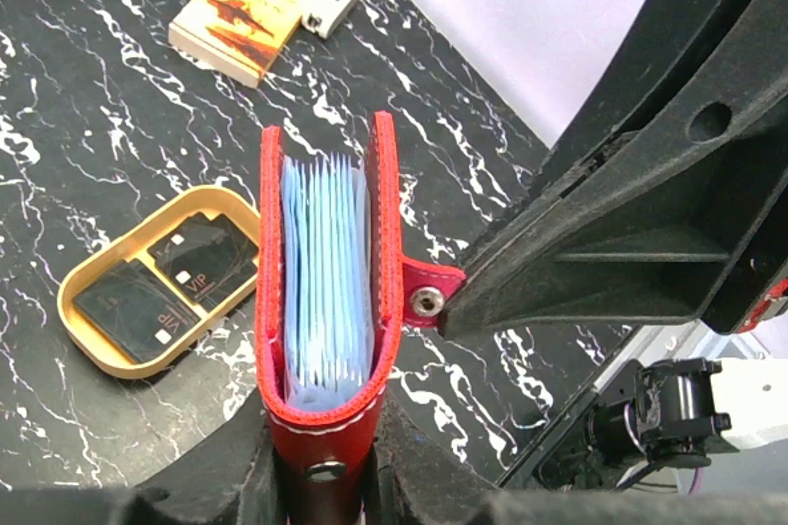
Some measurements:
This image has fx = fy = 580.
### Picture a shutter sliding up over the image from the bottom. Which gets covered first: the wallet or the dark card at [133, 307]?
the wallet

### To get the wallet sharp after focusing on the orange booklet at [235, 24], would the focus have to move farther out?
no

### Sweeping your eyes across this photo in one direction, from which side, right or left, should you start so that the wallet is seen before the dark card at [133, 307]?
right

### Suppose the dark card at [133, 307] were placed in the wallet's spot. Would it appear larger in the camera image than it does now?
yes

### If the picture were mirrored vertically, on which side of the wallet would the dark card at [133, 307] show up, left or right?
left

